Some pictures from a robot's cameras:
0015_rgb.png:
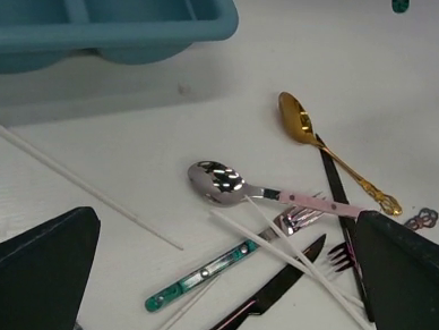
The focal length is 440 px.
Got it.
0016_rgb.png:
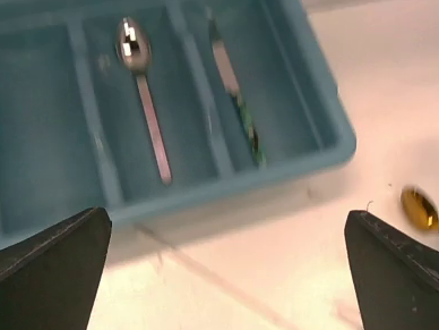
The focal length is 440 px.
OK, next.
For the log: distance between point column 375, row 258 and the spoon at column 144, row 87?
47.6 centimetres
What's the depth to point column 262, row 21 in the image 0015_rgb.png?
56.2 centimetres
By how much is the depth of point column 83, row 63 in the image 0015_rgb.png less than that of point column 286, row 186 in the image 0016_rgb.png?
9.1 centimetres
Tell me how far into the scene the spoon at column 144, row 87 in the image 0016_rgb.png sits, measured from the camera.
55.6 centimetres
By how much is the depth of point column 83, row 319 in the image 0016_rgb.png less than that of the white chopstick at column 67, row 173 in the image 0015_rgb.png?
26.3 centimetres
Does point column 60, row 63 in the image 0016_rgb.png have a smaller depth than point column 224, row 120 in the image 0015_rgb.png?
no
